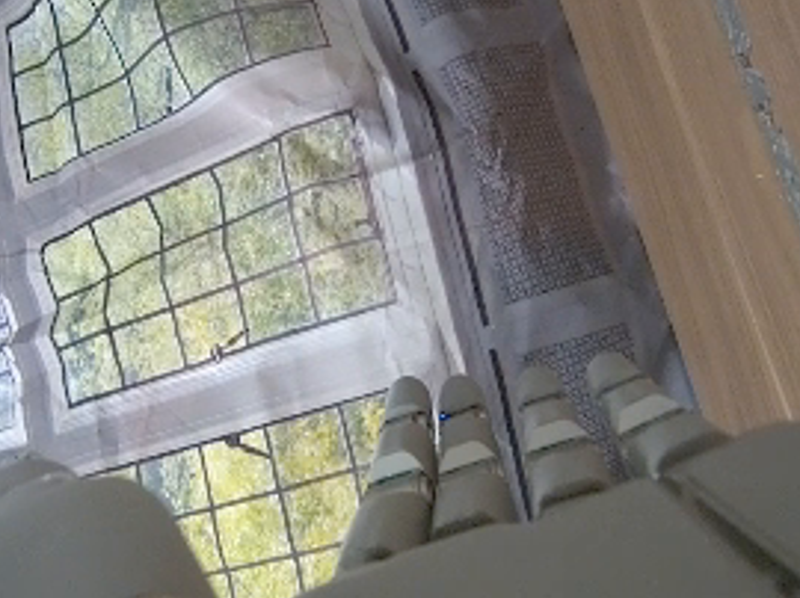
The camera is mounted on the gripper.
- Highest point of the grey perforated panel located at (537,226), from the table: 11 centimeters
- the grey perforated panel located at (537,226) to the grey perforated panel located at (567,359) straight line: 11 centimeters
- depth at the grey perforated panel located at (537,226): 56 centimeters
